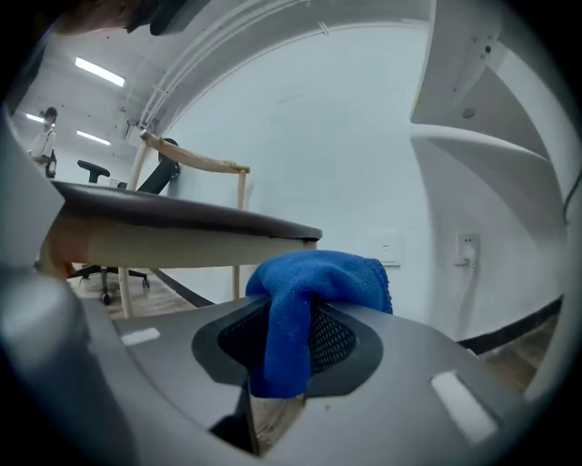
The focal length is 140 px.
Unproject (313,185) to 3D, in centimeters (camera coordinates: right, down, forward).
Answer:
(7.2, -14.6, 43.0)

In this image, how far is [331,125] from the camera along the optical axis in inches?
16.67

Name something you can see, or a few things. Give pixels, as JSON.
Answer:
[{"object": "distant office chair", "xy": [94, 169]}, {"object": "socket", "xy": [466, 248]}]

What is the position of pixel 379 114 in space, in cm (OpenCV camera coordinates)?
(31.4, -41.1, 34.9)

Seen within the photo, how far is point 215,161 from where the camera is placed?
449mm

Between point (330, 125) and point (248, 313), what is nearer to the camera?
point (248, 313)

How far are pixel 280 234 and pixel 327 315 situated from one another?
0.398 feet

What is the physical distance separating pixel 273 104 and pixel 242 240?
2.594ft

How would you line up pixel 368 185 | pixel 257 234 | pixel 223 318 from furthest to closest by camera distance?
pixel 368 185 > pixel 257 234 > pixel 223 318

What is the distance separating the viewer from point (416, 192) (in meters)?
0.298

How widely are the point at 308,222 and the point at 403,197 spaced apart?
285mm

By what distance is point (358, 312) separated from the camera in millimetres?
70

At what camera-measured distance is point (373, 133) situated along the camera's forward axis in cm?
35.9

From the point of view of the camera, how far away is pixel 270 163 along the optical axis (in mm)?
516

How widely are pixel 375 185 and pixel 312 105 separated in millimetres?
450

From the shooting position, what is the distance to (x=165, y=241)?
0.105m

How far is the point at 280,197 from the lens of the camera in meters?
0.477
